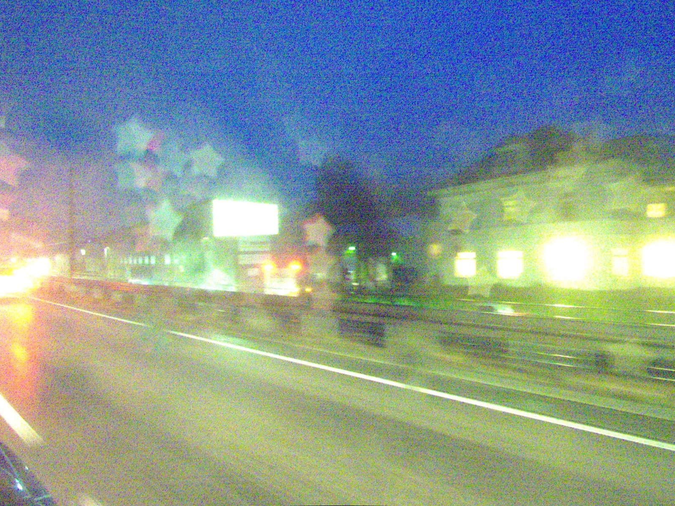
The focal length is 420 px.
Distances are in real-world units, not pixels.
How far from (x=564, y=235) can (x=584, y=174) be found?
4191 mm

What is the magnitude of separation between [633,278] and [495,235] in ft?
32.4

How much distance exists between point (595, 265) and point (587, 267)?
0.47 meters

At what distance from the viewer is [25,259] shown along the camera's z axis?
14.7 meters

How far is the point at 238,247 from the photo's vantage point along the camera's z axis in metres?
54.3

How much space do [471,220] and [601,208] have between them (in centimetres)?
994

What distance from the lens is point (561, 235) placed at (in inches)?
1163

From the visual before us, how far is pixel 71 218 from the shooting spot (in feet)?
119

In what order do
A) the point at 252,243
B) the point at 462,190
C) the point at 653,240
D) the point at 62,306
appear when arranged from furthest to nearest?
the point at 252,243
the point at 462,190
the point at 653,240
the point at 62,306

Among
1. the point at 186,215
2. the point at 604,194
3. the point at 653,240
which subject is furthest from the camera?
the point at 186,215

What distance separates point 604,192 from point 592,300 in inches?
279

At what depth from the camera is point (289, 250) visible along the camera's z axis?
193 ft

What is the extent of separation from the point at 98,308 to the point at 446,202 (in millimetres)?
29863

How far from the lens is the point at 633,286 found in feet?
99.8

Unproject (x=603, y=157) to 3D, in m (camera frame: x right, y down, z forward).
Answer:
(17.17, -6.00, 26.95)

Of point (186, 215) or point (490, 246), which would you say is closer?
point (490, 246)

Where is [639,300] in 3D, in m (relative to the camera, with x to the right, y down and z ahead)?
(17.87, 2.71, 24.71)

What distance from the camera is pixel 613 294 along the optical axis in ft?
83.6

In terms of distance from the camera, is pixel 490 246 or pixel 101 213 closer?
pixel 490 246

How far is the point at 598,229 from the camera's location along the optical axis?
27842 millimetres

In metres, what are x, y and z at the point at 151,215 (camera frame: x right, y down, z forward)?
(-17.91, -3.50, 40.81)

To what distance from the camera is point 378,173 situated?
55926 millimetres

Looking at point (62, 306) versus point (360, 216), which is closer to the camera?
point (62, 306)
